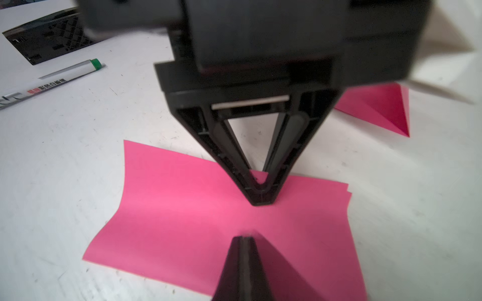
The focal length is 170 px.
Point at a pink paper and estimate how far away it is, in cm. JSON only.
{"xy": [183, 212], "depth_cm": 10.9}
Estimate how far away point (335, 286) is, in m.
0.09
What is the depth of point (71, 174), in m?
0.12
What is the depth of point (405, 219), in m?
0.11
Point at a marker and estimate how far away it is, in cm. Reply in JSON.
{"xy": [61, 76], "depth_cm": 17.7}
